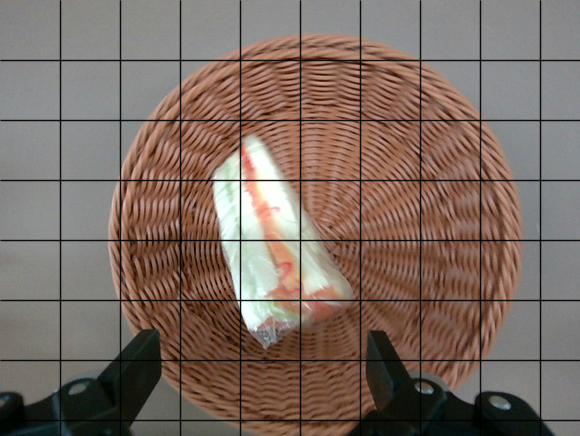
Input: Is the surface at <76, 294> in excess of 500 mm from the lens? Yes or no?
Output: no
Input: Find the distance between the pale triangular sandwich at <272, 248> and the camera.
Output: The camera is separated from the pale triangular sandwich at <272, 248> by 189 mm.
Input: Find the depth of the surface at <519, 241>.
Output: The depth of the surface at <519, 241> is 245 mm.
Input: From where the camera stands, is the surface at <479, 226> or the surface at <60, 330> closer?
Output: Comparing the surface at <479, 226> and the surface at <60, 330>, the smaller distance from the camera belongs to the surface at <479, 226>.
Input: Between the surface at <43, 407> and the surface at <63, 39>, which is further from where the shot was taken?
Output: Between the surface at <63, 39> and the surface at <43, 407>, the more distant from the lens is the surface at <63, 39>.
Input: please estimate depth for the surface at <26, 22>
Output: The camera's distance to the surface at <26, 22> comes out to 292 mm.
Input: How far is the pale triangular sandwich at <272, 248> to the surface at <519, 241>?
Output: distance from the pale triangular sandwich at <272, 248> to the surface at <519, 241> is roughly 179 mm
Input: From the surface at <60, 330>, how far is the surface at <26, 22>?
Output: The surface at <60, 330> and the surface at <26, 22> are 266 mm apart.
